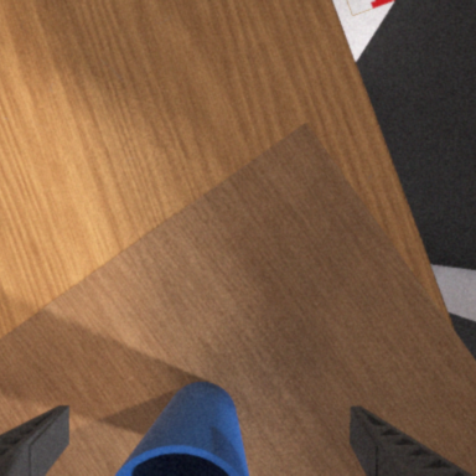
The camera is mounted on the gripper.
**Question:** Looking at the gripper, is the spot at pixel (303, 321) off to its left or its right?
**Answer:** Right

**Question:** If the hand keeps moving straight where it points, how far until the fingertips are level with the cup? Round it. Spell it out.
**Answer:** Three centimetres

**Question:** teleop check: sideways distance from claw to the cup? Round it. Spell it out.
**Answer:** Left: one centimetre

**Question:** move needed by the fingertips to reach the spot at pixel (6, 88), gripper frame
Round it. Spell it out.
**Answer:** Left: fourteen centimetres, then up: seventeen centimetres, then forward: thirteen centimetres

**Question:** Should the hand be moved left or right to match up with the spot at pixel (251, 19)?
**Answer:** Right

